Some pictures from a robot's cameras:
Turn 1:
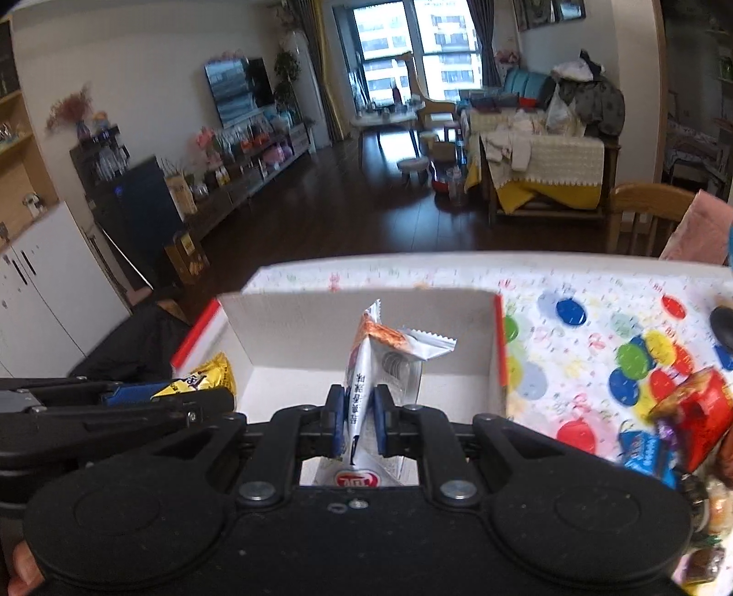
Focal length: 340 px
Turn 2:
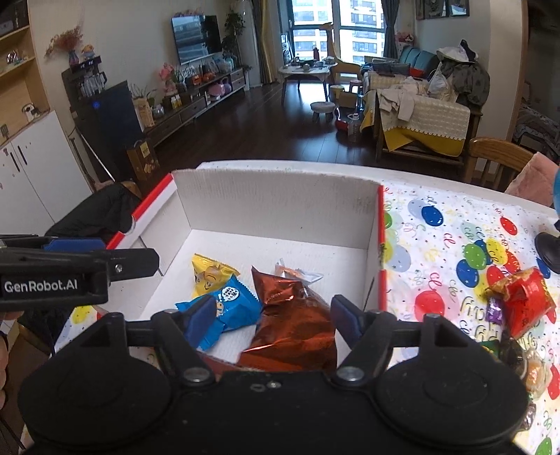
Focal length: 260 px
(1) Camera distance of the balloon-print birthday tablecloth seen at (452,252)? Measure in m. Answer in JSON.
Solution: {"result_m": 0.31}
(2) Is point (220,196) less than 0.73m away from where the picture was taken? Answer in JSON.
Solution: {"result": true}
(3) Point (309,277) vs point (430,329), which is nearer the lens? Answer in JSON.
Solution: {"result": "point (430,329)"}
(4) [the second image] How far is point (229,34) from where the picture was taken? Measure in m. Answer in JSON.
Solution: {"result_m": 3.13}
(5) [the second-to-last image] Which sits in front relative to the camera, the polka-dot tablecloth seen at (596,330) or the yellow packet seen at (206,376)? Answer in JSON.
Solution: {"result": "yellow packet"}
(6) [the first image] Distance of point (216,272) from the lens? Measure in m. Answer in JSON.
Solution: {"result_m": 2.13}
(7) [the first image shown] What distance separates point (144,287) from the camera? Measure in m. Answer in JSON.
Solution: {"result_m": 1.95}
